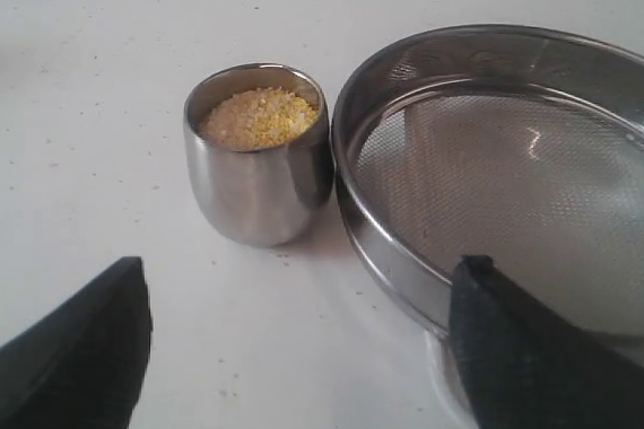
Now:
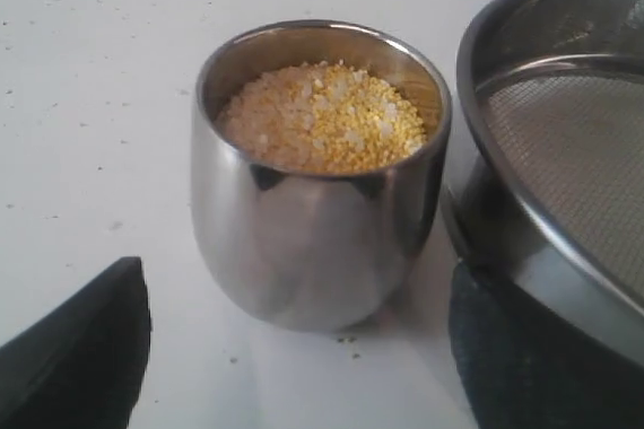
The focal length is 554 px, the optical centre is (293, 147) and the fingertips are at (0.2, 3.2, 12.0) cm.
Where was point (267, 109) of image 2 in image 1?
[230, 116]
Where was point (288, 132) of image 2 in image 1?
[238, 129]
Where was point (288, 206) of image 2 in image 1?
[228, 171]
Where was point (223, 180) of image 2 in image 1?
[200, 158]
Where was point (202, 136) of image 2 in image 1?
[187, 132]
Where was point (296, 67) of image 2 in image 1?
[253, 90]
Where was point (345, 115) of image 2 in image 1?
[273, 119]
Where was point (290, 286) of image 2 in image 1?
[238, 217]
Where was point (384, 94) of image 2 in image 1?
[300, 107]
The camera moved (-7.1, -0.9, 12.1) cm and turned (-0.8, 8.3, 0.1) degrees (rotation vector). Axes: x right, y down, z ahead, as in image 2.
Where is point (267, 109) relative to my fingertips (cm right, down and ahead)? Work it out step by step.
Same point in image 1: (230, 116)
Lens distortion: small
Corrected for the turn = (230, 116) rotated by (0.8, -8.3, -0.1) degrees = (147, 107)
Shift in x = 147 - 267 = -120 px
Pixels from centre = 147 - 293 = -146 px
Depth = (focal length × move right - pixels from centre × move ahead) / shift = (554 × (-7.1) - (-146) × 12.1) / (-120) = (-3933.4 - (-1766.6)) / (-120) = -2166.8 / (-120) = 18.1 cm
Right of the camera = (x - centre x) × depth / focal length = (267 - 293) × 18.1 / 554 = -0.8 cm
Down from the camera = (y - centre y) × depth / focal length = (109 - 147) × 18.1 / 554 = -1.2 cm
Offset = (right, down, depth) - fingertips = (-0.8, -1.2, 18.1) - (0.2, 3.2, 12.0) = (-1.0, -4.4, 6.1) cm
Between the fingers? no
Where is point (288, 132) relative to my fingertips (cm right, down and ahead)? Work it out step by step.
Same point in image 1: (238, 129)
Lens distortion: small
Corrected for the turn = (238, 129) rotated by (0.8, -8.3, -0.1) degrees = (155, 121)
Shift in x = 155 - 288 = -133 px
Pixels from centre = 155 - 293 = -138 px
Depth = (focal length × move right - pixels from centre × move ahead) / shift = (554 × (-7.1) - (-138) × 12.1) / (-133) = (-3933.4 - (-1669.8)) / (-133) = -2263.6 / (-133) = 17.0 cm
Right of the camera = (x - centre x) × depth / focal length = (288 - 293) × 17.0 / 554 = -0.2 cm
Down from the camera = (y - centre y) × depth / focal length = (132 - 147) × 17.0 / 554 = -0.5 cm
Offset = (right, down, depth) - fingertips = (-0.2, -0.5, 17.0) - (0.2, 3.2, 12.0) = (-0.4, -3.7, 5.0) cm
Between the fingers? no
